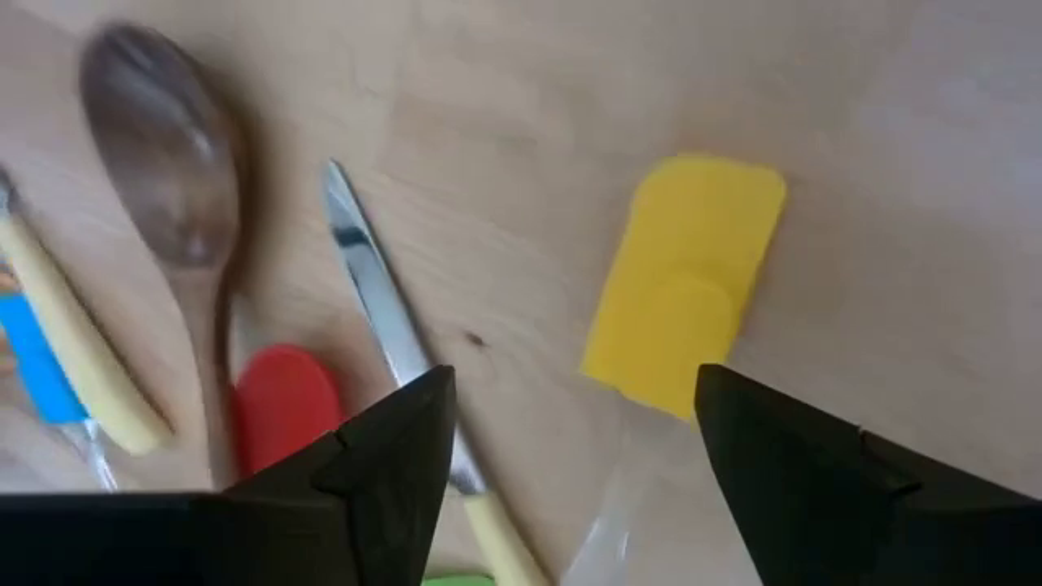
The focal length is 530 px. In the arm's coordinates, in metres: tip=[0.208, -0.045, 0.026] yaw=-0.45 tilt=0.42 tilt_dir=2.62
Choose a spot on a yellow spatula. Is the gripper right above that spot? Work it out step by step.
Yellow spatula: at (684, 282)
Spot straight below the gripper: (606, 341)
Gap right in the picture ≈ 0.016 m
Gap up in the picture ≈ 0.017 m
Picture right, in the arm's axes = (cos(yaw), sin(yaw)) = (cos(-0.45), sin(-0.45)) = (0.900, -0.435)
Picture up, in the arm's axes = (-sin(yaw), cos(yaw)) = (0.435, 0.900)
Move = gap right × picture right + gap up × picture up = 0.016 × (0.900, -0.435) + 0.017 × (0.435, 0.900) = (0.022, 0.008) m
New position = tip + move = (0.208, -0.045) + (0.022, 0.008) = (0.230, -0.037) m
Length of the move = √(0.022² + 0.008²) = 0.023 m
Lined up (within 0.02 m)? 0.023 ≥ 0.02, so no
